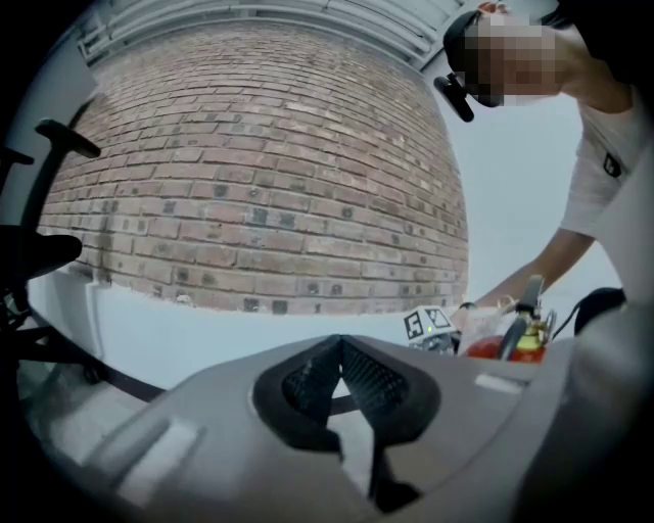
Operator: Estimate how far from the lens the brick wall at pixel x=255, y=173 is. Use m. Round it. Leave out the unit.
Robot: 0.37
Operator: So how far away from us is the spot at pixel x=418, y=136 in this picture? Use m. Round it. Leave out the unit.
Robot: 0.61
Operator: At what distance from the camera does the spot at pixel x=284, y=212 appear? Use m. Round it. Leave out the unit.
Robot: 0.40
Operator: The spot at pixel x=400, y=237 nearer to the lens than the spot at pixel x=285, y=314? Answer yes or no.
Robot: No
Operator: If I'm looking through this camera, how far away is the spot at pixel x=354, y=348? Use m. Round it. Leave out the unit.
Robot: 0.09
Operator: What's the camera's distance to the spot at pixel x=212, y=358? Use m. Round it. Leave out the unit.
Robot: 0.29
